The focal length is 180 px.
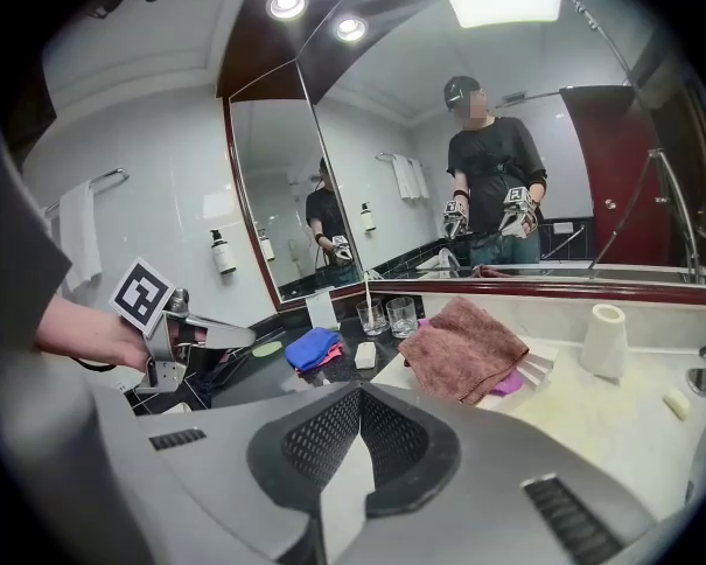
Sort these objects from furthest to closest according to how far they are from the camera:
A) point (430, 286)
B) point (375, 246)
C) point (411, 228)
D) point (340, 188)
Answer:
point (411, 228) > point (375, 246) > point (340, 188) > point (430, 286)

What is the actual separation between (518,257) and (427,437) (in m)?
1.03

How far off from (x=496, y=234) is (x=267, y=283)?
43.34 inches

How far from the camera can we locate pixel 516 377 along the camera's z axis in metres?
0.16

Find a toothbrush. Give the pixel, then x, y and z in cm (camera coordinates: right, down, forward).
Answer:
[368, 297], at (4.8, 4.6, 55.2)

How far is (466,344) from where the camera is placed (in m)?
0.23

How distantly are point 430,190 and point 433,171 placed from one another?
0.682ft

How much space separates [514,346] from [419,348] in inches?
5.67

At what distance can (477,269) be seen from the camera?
41.4 cm

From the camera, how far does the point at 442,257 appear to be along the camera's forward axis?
1297 millimetres

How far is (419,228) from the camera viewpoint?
1.47 metres

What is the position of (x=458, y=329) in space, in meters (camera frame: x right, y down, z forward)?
(0.172, 0.077, 0.254)

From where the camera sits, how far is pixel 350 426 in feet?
0.29

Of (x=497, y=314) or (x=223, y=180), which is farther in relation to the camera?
(x=223, y=180)

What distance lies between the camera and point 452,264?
4.299 feet

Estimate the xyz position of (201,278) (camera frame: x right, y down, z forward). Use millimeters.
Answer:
(-557, -21, 539)

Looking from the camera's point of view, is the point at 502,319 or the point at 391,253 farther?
the point at 391,253

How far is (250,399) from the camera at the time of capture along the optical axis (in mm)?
361
